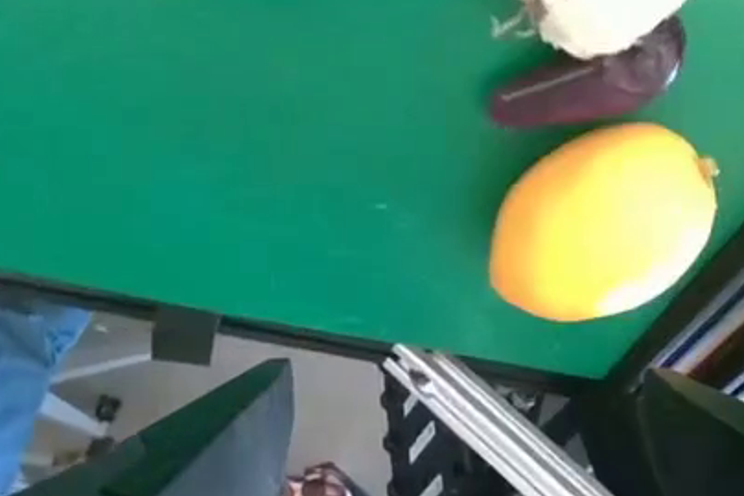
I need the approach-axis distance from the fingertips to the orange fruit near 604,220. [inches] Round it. 3 inches in the pointing direction.
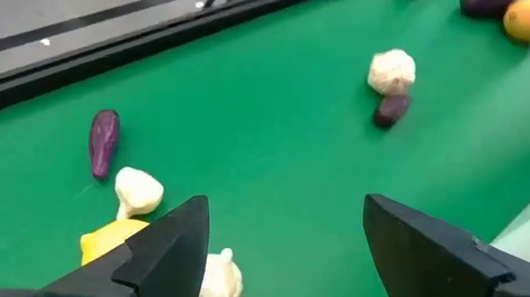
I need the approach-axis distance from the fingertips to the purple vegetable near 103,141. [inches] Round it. 7 inches in the pointing direction.
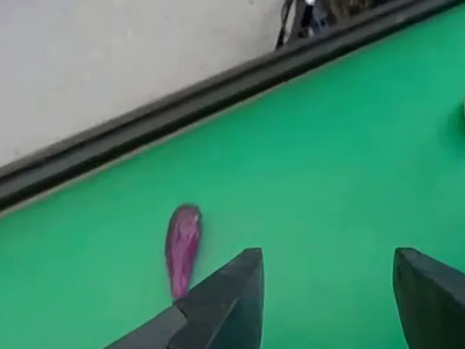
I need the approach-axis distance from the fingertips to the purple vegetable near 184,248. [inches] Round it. 6 inches in the pointing direction.
